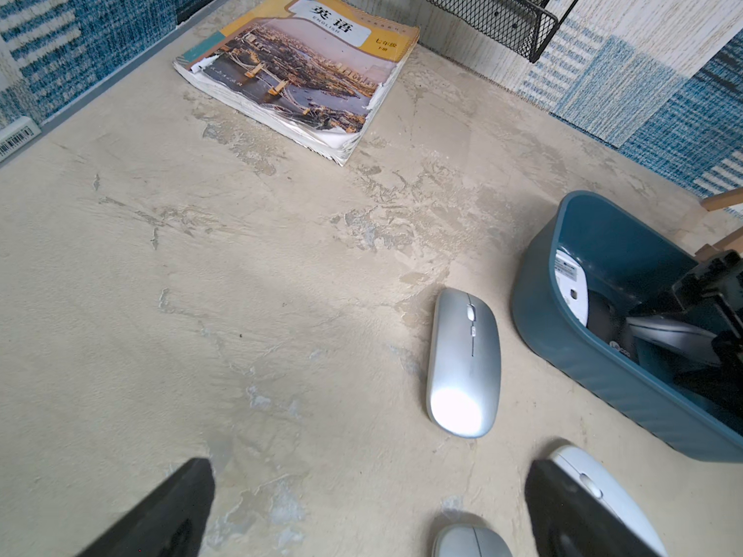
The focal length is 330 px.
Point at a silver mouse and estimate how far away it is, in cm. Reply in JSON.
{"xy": [463, 363], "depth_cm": 23.5}
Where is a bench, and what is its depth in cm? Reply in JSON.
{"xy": [173, 307], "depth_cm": 21.8}
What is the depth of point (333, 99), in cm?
33.5
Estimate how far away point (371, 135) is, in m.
0.351
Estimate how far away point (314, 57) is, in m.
0.359
